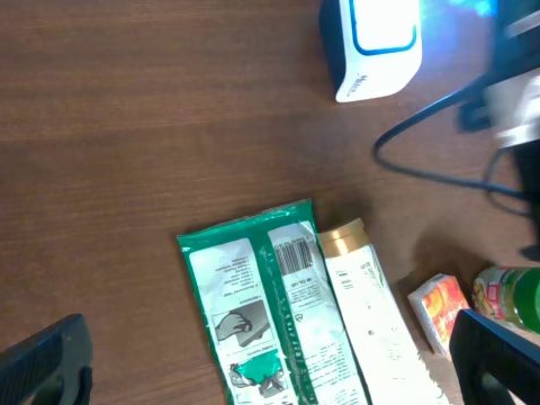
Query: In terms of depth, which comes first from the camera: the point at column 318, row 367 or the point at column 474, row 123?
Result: point at column 474, row 123
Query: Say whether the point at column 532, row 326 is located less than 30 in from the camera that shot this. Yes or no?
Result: yes
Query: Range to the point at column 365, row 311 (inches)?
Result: 14.2
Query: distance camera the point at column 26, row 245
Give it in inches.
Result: 13.3
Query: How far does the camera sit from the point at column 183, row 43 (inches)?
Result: 15.8
